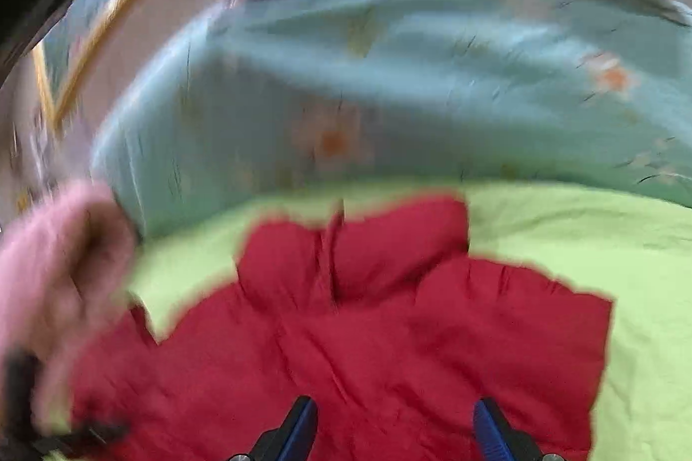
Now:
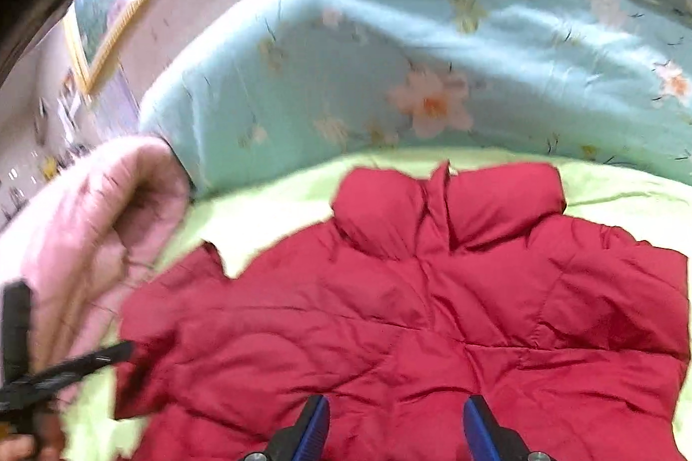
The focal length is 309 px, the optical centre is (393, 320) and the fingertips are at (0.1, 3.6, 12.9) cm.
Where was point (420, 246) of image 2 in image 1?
[309, 302]
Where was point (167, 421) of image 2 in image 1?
out of view
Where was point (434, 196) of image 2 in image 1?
[324, 247]
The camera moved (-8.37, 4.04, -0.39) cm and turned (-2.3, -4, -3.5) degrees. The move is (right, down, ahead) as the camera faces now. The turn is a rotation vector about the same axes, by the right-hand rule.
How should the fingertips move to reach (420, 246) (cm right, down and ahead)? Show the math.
Match in image 1: (309, 302)
Lens distortion: small
Corrected for the turn = (309, 302) rotated by (2.3, 4, 3.5) degrees = (333, 286)
Shift in x = 333 - 420 = -87 px
Pixels from centre = 333 - 393 = -60 px
Depth = (focal length * move right - pixels from centre * move ahead) / shift = (309 * (-8.37) - (-60) * (-0.39)) / (-87) = (-2586.33 - 23.4) / (-87) = -2609.73 / (-87) = 30.0 cm
Right of the camera = (x - centre x) * depth / focal length = (420 - 393) * 30.0 / 309 = 2.6 cm
Down from the camera = (y - centre y) * depth / focal length = (246 - 320) * 30.0 / 309 = -7.2 cm
Offset = (right, down, depth) - fingertips = (2.6, -7.2, 30.0) - (0.1, 3.6, 12.9) = (2.5, -10.8, 17.1) cm
If I closed now, would that point be between the fingertips? no
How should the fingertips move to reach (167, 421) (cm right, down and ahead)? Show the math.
Match in image 1: out of view, so can't triangulate
Depth ≈ 23.2 cm
Right of the camera ≈ -22.2 cm
Down from the camera ≈ 10.0 cm
Offset = (right, down, depth) - fingertips = (-22.2, 10.0, 23.2) - (0.1, 3.6, 12.9) = (-22.3, 6.4, 10.3) cm
If I closed now, would that point be between the fingertips? no
